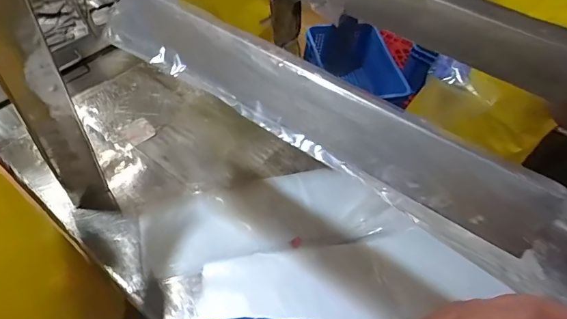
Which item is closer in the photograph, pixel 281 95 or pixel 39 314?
pixel 281 95

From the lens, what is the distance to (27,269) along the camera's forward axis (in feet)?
2.770

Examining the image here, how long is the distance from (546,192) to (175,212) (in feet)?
2.512

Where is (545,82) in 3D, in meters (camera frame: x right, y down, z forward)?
(0.369, -0.109, 0.598)

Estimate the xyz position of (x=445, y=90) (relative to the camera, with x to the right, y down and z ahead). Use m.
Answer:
(0.377, -0.163, 0.970)

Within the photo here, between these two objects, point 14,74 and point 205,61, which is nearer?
point 205,61

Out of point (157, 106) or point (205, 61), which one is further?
point (157, 106)

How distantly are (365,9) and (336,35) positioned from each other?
124.2 cm

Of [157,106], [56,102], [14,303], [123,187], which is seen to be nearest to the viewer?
[56,102]

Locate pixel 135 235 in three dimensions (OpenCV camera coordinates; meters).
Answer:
(-0.350, 0.179, 0.937)

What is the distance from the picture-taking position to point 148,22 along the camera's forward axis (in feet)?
1.902

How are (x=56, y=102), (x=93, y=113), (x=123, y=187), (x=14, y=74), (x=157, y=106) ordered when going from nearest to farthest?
(x=14, y=74), (x=56, y=102), (x=123, y=187), (x=93, y=113), (x=157, y=106)

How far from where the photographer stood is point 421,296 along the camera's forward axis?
92.5 cm

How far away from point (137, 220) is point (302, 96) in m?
0.635

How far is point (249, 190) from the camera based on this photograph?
104.9 centimetres

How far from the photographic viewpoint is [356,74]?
2005 mm

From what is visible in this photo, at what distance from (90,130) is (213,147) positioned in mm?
349

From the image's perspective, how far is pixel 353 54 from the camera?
195.4cm

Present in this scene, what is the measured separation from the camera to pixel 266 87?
0.515m

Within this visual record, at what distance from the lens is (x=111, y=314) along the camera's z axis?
1.071 m

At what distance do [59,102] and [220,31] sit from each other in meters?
0.388

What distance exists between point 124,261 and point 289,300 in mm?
380

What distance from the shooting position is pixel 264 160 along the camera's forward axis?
1.132 m
